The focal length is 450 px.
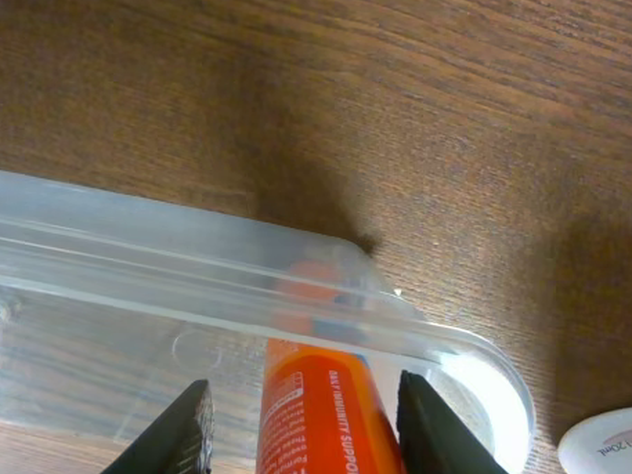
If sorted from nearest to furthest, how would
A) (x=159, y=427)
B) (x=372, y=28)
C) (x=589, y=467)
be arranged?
1. (x=159, y=427)
2. (x=372, y=28)
3. (x=589, y=467)

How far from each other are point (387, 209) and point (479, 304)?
0.183 feet

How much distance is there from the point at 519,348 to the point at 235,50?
0.164 m

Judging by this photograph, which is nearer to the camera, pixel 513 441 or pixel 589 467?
pixel 513 441

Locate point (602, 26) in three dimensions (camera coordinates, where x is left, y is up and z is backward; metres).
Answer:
(-0.100, 0.073, -0.163)

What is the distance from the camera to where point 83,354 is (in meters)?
0.183

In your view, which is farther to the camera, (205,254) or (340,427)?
(205,254)

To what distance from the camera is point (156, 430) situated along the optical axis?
70 mm

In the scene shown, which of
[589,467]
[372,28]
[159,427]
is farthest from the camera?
[589,467]

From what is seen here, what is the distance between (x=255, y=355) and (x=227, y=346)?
1.2 centimetres

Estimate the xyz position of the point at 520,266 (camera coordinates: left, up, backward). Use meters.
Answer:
(-0.081, -0.012, -0.184)

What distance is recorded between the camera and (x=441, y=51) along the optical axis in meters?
0.162

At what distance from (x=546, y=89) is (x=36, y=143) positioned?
18.9 cm

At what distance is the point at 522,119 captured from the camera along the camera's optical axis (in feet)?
0.556

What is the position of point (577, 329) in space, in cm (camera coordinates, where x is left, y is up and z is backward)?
(-10.8, -3.8, -19.2)

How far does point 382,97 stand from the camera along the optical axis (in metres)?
0.165

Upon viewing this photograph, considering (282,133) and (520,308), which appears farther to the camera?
(520,308)

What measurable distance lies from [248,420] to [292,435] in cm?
12.8

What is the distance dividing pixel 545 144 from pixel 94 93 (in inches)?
6.59

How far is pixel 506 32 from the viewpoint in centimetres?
16.1

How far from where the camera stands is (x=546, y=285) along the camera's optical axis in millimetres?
186

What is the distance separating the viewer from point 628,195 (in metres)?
0.179

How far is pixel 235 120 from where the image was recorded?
6.45 inches
